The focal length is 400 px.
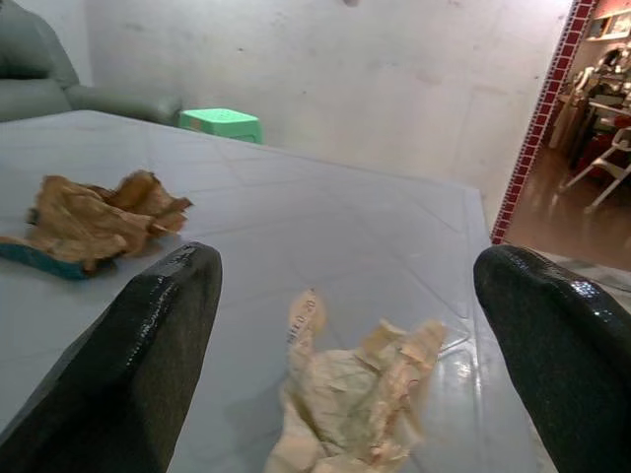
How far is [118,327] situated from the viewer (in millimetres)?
63

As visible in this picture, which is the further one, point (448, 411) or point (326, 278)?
point (326, 278)

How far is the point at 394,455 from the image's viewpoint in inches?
7.02

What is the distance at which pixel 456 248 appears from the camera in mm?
434

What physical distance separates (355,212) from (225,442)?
1.098 ft

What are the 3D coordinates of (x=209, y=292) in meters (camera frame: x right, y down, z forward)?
(-0.024, 0.013, 0.091)

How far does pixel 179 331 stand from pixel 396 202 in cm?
49.1

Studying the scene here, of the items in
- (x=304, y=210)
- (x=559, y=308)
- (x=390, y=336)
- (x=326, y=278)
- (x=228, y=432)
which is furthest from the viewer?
(x=304, y=210)

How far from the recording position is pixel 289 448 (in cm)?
18.7

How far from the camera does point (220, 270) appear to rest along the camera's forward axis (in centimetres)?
10.3

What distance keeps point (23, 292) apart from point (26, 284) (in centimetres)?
1.0

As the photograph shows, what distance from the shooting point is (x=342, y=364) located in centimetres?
24.8

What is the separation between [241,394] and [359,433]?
7.0 cm

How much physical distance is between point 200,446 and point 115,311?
0.515 feet

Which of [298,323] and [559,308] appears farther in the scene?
[298,323]

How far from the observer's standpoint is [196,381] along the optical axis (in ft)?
0.28

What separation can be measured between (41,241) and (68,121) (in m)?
0.64

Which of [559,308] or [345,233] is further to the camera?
[345,233]

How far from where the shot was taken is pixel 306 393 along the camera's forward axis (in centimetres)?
21.5

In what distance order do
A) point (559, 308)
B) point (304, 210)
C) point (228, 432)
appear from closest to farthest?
point (559, 308), point (228, 432), point (304, 210)

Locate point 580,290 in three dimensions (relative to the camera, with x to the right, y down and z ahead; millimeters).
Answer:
(47, 9, 71)

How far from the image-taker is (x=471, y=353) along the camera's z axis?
276mm

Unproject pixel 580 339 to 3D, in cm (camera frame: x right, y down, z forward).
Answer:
(4.4, 1.7, 6.6)
